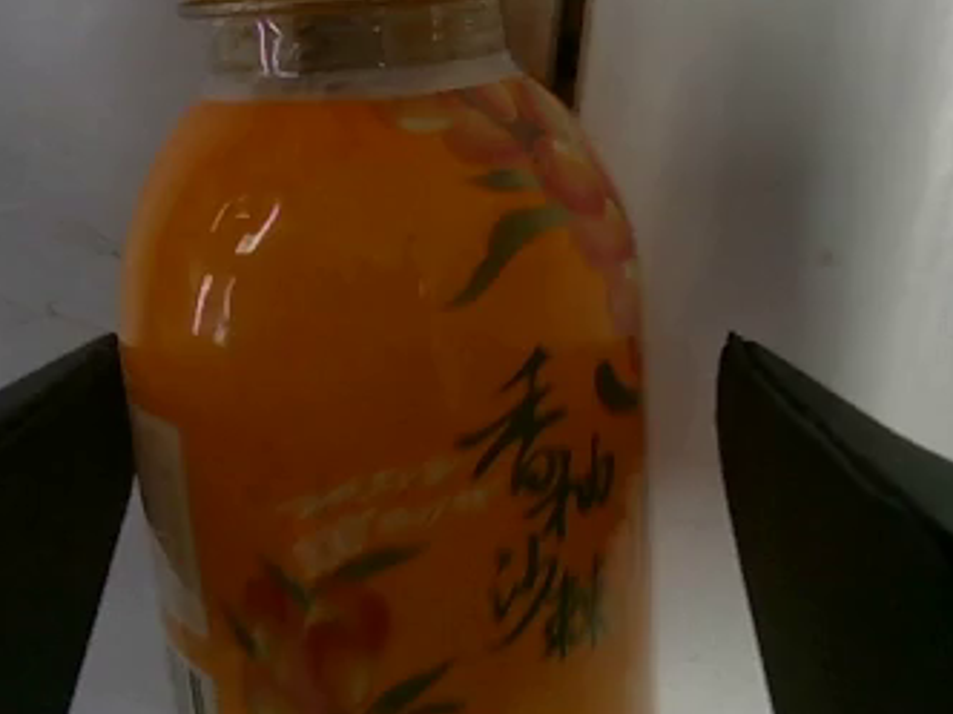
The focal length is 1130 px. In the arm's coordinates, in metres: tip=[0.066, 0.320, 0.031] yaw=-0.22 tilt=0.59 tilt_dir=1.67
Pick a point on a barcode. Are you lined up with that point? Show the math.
Barcode: pixel (199, 709)
Going straight down, the gripper lands at: (429, 362)
Gap right in the picture ~ -0.013 m
Gap up in the picture ~ -0.017 m
Picture right, in the arm's axes = (cos(yaw), sin(yaw)) = (cos(-0.22), sin(-0.22)) = (0.976, -0.218)
Picture up, in the arm's axes = (-sin(yaw), cos(yaw)) = (0.218, 0.976)
Move = gap right * picture right + gap up * picture up = -0.013 * (0.976, -0.218) + (-0.017) * (0.218, 0.976) = (-0.016, -0.014) m
New position = tip + move = (0.066, 0.320) + (-0.016, -0.014) = (0.050, 0.306) m
Distance to move = sqrt((-0.016)**2 + (-0.014)**2) = 0.021 m
Lined up (within 0.02 m)? 0.021 >= 0.02, so no
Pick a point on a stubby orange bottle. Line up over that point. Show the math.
Stubby orange bottle: pixel (383, 319)
Going straight down, the gripper lands at: (429, 362)
Gap right in the picture ~ 0.007 m (measured in the arm's xy plane; from this camera angle, the point appears left of the landing spot)
Gap up in the picture ~ 0.026 m
Picture right, in the arm's axes = (cos(yaw), sin(yaw)) = (cos(-0.22), sin(-0.22)) = (0.976, -0.218)
Picture up, in the arm's axes = (-sin(yaw), cos(yaw)) = (0.218, 0.976)
Move = gap right * picture right + gap up * picture up = 0.007 * (0.976, -0.218) + 0.026 * (0.218, 0.976) = (0.013, 0.024) m
New position = tip + move = (0.066, 0.320) + (0.013, 0.024) = (0.079, 0.344) m
Distance to move = sqrt(0.013**2 + 0.024**2) = 0.027 m
Lined up to begin with (within 0.02 m)? 0.027 >= 0.02, so no
